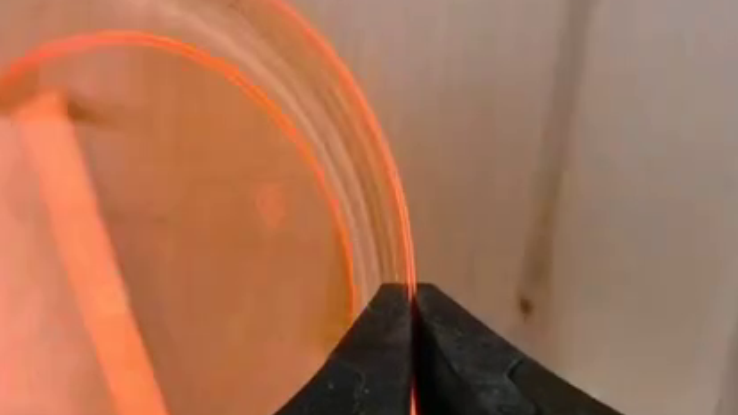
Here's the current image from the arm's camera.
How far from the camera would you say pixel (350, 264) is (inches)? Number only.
5.4

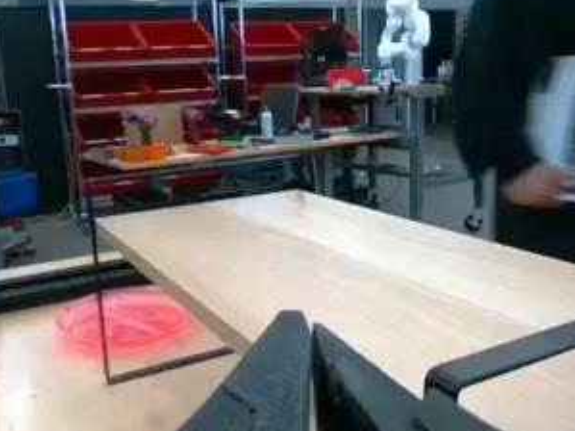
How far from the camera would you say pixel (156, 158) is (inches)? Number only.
119.1

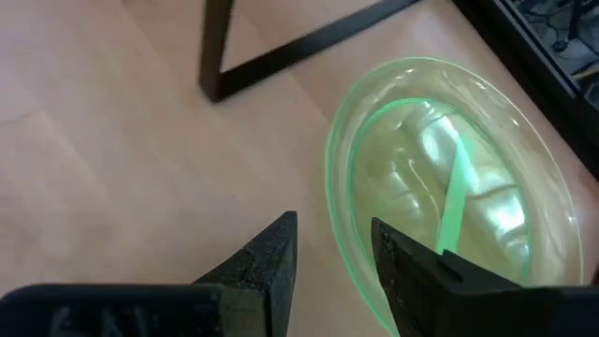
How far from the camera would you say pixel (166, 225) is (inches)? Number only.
4.4

